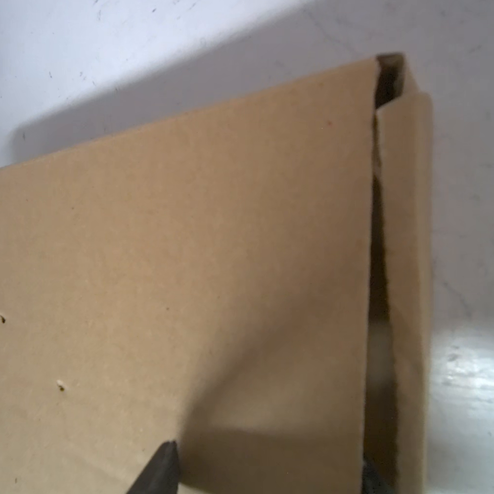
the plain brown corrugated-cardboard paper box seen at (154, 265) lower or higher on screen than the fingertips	higher
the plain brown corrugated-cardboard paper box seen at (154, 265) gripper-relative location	3.1 cm to the left, 4.2 cm up and 3.2 cm forward
